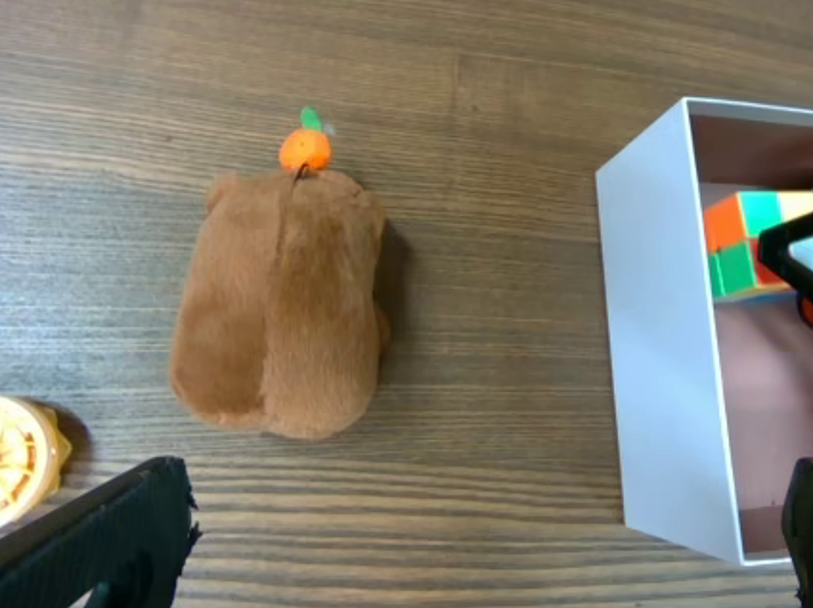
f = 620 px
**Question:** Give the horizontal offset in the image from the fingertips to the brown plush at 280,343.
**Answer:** Left by 7.0 centimetres.

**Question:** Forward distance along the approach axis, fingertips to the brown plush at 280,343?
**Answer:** About 10.5 centimetres.

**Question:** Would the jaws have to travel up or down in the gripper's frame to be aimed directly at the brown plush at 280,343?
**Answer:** Down.

